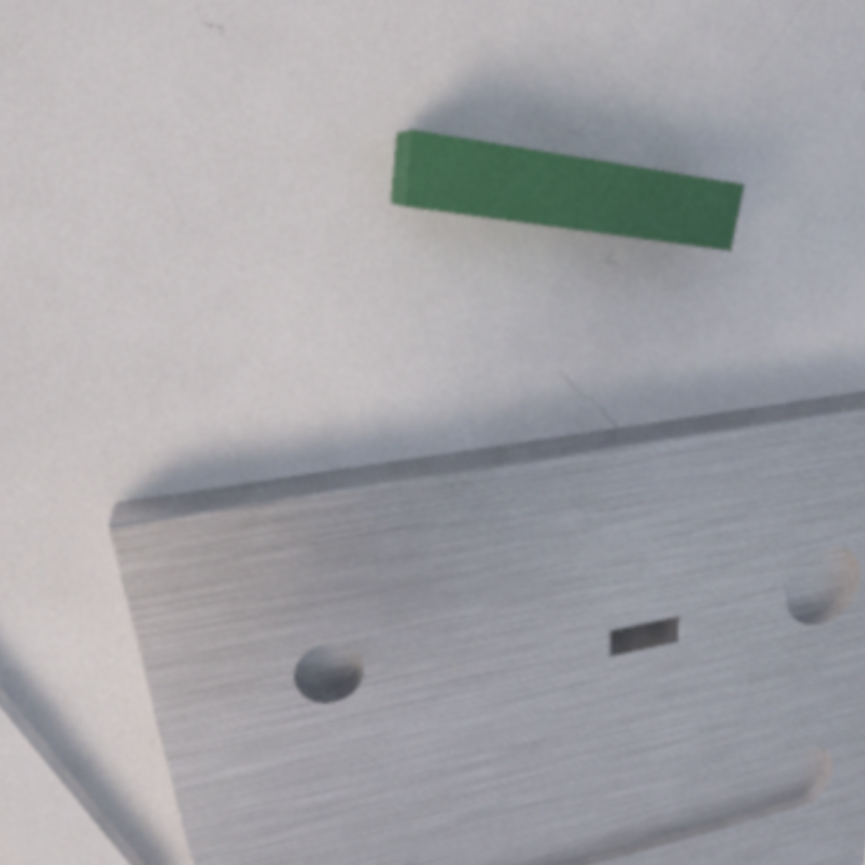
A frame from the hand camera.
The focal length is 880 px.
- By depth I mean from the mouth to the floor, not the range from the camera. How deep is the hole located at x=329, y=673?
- 0.007 meters.
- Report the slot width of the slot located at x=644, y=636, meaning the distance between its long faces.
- 0.007 meters.
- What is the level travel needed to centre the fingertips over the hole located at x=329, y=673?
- 0.018 meters.
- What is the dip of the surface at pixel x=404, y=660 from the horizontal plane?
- 0°.
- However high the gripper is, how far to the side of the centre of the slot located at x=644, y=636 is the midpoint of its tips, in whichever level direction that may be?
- 0.060 meters.
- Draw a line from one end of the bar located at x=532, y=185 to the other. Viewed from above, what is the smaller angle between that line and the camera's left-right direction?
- 6°.
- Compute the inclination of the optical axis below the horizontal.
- 70°.
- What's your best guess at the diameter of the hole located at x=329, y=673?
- 0.014 meters.
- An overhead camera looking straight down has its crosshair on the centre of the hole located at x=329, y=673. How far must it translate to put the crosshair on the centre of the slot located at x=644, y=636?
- 0.072 meters.
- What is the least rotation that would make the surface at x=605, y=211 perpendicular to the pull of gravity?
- 0°.
